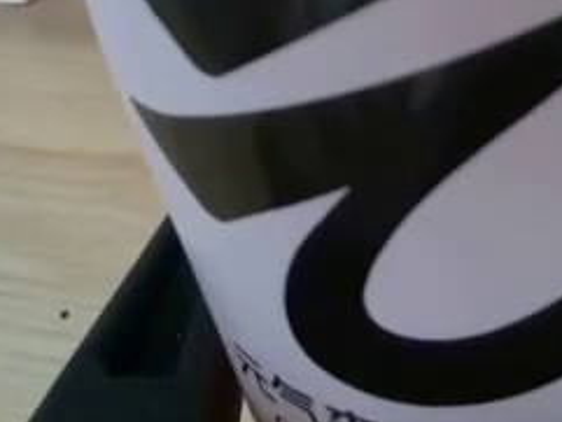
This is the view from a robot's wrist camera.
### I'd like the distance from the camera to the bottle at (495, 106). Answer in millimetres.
It's about 50 millimetres away.

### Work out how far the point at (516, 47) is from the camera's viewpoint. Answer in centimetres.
About 4.7 centimetres from the camera.

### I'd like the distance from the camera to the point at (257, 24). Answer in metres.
Its depth is about 0.051 metres.

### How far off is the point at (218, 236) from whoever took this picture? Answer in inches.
The camera is 2.7 inches from the point at (218, 236).

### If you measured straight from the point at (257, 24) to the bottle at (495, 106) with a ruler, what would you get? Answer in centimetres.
I get 1.7 centimetres.

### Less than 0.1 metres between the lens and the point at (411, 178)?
Yes.

